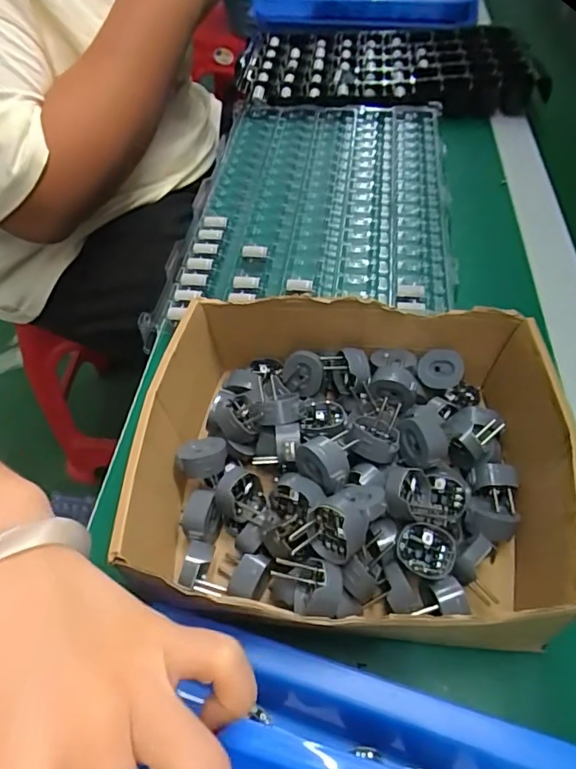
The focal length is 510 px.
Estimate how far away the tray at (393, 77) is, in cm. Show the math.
Endpoints: (235, 75), (548, 75)
True span ≈ 38.6 cm
Span in the image = 548 - 235 = 313 px
Distance from the camera = focal length * true span / span in the image = 510 * 38.6 / 313 = 62.9 cm
